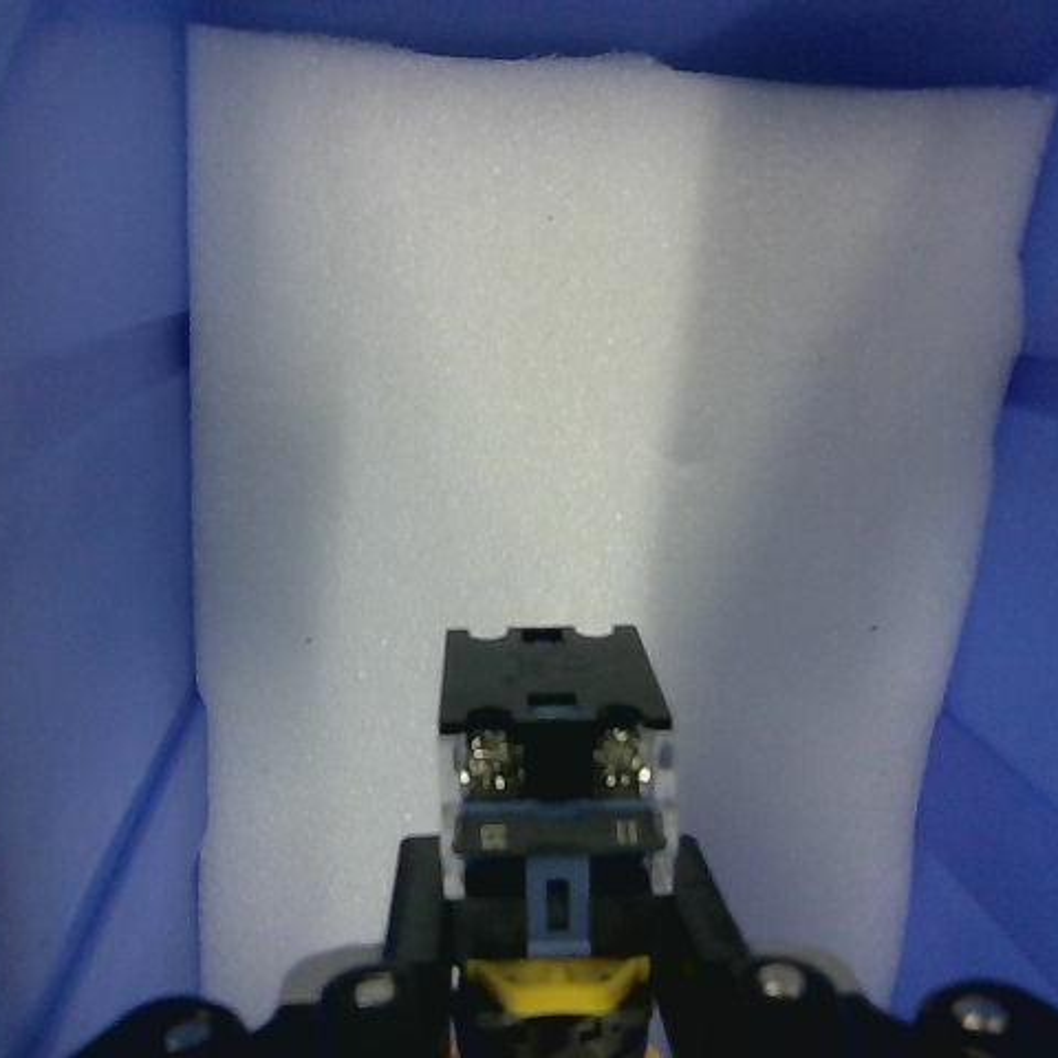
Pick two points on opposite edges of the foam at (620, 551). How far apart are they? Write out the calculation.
True size ≈ 17.4 cm
Opposite edges: (196, 521), (970, 576)
Apparent size = √((970 − 196)² + (576 − 521)²) = 776 px
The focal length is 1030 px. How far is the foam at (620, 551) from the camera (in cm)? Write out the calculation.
Distance = focal length × true size / apparent size = 1030 × 17.4 / 776 = 23.1 cm
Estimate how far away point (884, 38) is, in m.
0.195
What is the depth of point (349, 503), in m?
0.221
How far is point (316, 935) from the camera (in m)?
0.247
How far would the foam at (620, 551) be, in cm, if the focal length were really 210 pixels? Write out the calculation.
Distance = focal length × true size / apparent size = 210 × 17.4 / 776 = 4.7 cm
